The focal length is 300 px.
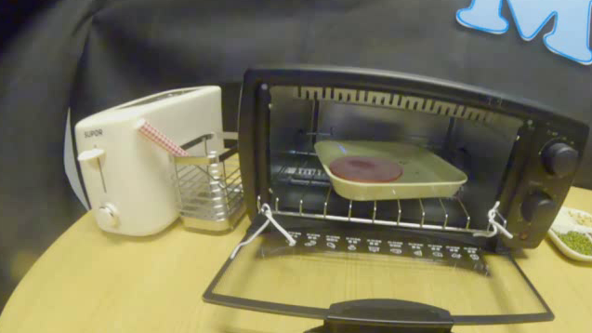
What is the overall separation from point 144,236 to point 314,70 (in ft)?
1.058

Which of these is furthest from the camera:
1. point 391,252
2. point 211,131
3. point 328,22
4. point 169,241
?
point 328,22

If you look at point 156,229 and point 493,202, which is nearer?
point 493,202

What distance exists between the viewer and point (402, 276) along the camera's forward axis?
0.273 m

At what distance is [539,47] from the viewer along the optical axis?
466mm

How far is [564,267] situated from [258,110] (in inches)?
17.48

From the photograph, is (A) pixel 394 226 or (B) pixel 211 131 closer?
(A) pixel 394 226

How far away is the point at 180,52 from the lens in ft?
2.018

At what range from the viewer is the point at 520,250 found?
300 mm

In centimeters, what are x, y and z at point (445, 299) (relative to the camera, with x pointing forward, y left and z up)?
(23.3, -14.1, -14.4)

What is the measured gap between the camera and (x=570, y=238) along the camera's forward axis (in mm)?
297

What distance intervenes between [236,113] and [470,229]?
0.543 m

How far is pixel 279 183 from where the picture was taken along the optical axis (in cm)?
37.6

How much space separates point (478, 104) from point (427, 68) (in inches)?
14.61

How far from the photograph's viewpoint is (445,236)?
279 mm

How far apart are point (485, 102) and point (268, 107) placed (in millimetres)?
213

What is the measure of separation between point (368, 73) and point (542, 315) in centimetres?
28.8

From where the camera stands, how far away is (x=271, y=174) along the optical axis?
1.140 feet

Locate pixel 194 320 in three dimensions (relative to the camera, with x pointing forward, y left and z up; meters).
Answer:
(0.234, 0.107, -0.150)

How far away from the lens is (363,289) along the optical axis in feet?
0.853

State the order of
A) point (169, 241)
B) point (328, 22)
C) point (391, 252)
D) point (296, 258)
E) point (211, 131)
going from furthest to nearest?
point (328, 22), point (211, 131), point (169, 241), point (296, 258), point (391, 252)

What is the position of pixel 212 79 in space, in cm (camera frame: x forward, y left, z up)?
(63.5, 20.0, 22.7)

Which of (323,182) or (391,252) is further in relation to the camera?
(323,182)
